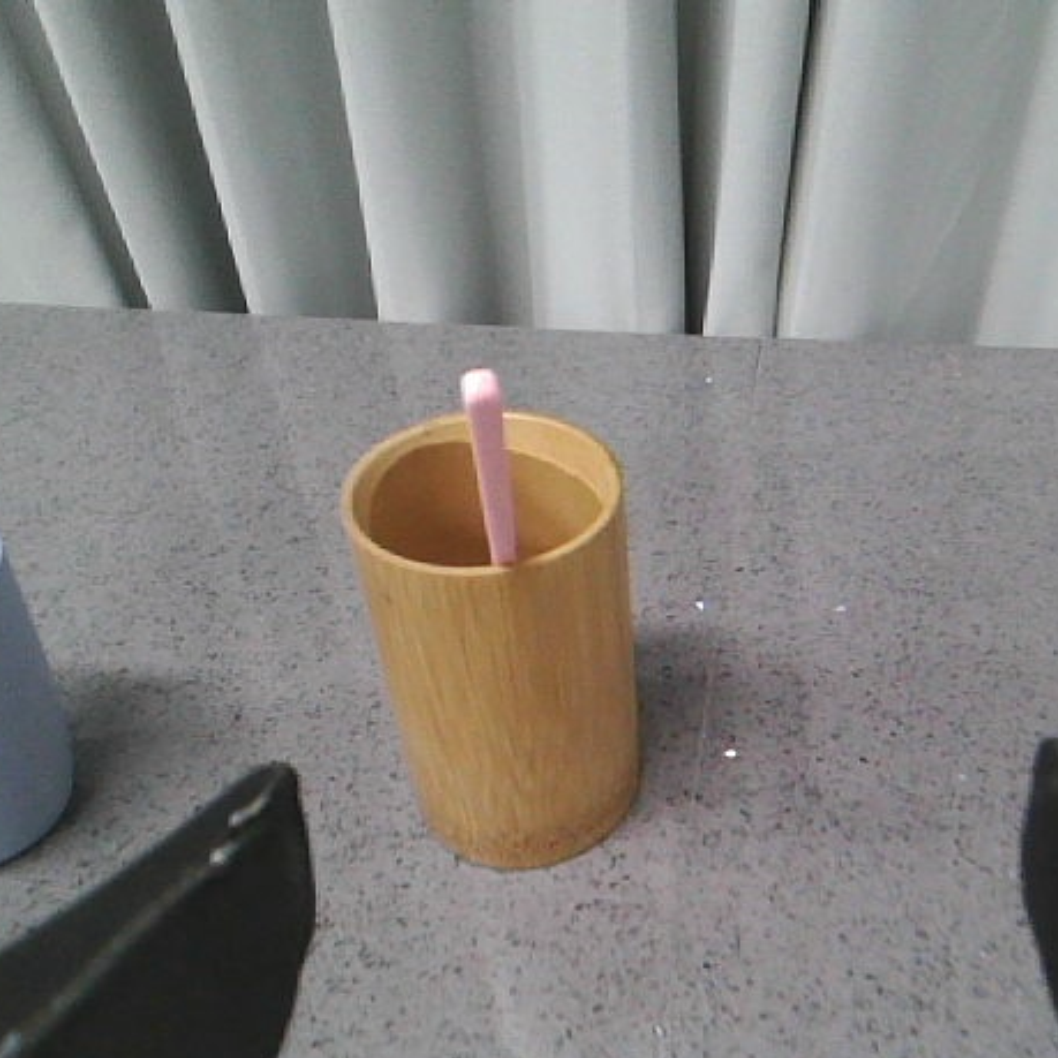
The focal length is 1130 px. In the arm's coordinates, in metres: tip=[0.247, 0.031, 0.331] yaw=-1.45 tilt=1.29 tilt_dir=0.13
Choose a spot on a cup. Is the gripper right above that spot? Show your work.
Cup: pixel (510, 662)
Spot straight below the gripper: below the picture
Error right in the picture ≈ -0.054 m
Error up in the picture ≈ 0.155 m
Picture right, in the arm's axes = (cos(yaw), sin(yaw)) = (cos(-1.45), sin(-1.45)) = (0.121, -0.993)
Picture up, in the arm's axes = (-sin(yaw), cos(yaw)) = (0.993, 0.121)
Move = error right × picture right + error up × picture up = -0.054 × (0.121, -0.993) + 0.155 × (0.993, 0.121) = (0.147, 0.072) m
New position = tip + move = (0.247, 0.031) + (0.147, 0.072) = (0.394, 0.103) m
Distance to move = √(0.147² + 0.072²) = 0.164 m
Lined up (within 0.02 m)? 0.164 ≥ 0.02, so no
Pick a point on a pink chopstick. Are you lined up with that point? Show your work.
Pink chopstick: pixel (478, 386)
Spot straight below the gripper: below the picture
Error right in the picture ≈ -0.038 m
Error up in the picture ≈ 0.118 m
Picture right, in the arm's axes = (cos(yaw), sin(yaw)) = (cos(-1.45), sin(-1.45)) = (0.121, -0.993)
Picture up, in the arm's axes = (-sin(yaw), cos(yaw)) = (0.993, 0.121)
Move = error right × picture right + error up × picture up = -0.038 × (0.121, -0.993) + 0.118 × (0.993, 0.121) = (0.113, 0.052) m
New position = tip + move = (0.247, 0.031) + (0.113, 0.052) = (0.360, 0.083) m
Distance to move = √(0.113² + 0.052²) = 0.124 m
Lined up (within 0.02 m)? 0.124 ≥ 0.02, so no
